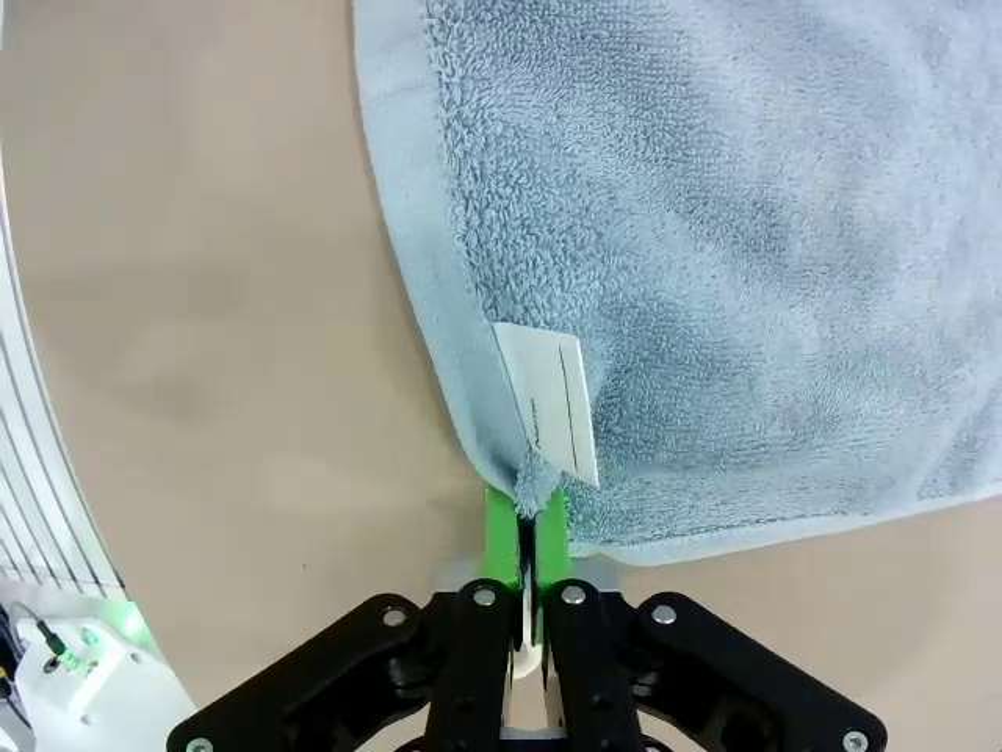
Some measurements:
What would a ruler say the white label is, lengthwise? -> 0.039 m
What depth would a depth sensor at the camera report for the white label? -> 0.134 m
